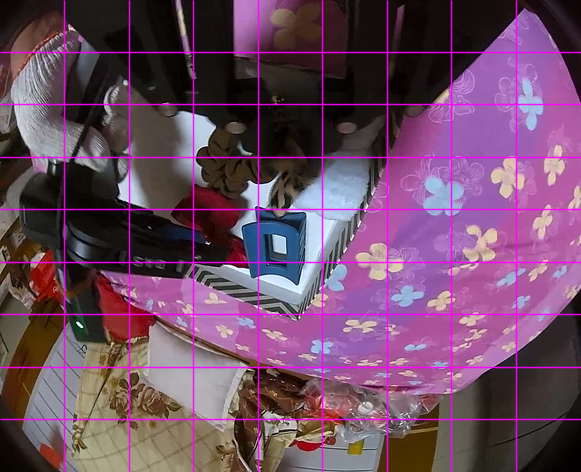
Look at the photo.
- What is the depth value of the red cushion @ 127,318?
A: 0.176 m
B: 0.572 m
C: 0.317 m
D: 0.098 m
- B
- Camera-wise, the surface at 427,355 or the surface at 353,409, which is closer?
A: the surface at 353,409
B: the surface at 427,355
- B
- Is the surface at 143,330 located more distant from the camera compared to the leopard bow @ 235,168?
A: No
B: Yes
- B
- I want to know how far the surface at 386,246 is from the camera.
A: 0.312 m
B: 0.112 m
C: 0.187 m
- C
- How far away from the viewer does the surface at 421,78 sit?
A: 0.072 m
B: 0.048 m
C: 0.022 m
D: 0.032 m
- B
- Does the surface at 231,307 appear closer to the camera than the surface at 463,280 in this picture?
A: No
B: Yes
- A
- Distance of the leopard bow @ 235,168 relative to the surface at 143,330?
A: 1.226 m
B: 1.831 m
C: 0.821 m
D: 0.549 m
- C
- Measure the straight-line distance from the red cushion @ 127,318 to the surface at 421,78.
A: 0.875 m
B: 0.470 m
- A
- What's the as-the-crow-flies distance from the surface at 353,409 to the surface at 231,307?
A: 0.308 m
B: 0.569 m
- B
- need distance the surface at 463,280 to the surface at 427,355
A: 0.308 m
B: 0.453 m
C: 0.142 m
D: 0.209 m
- D
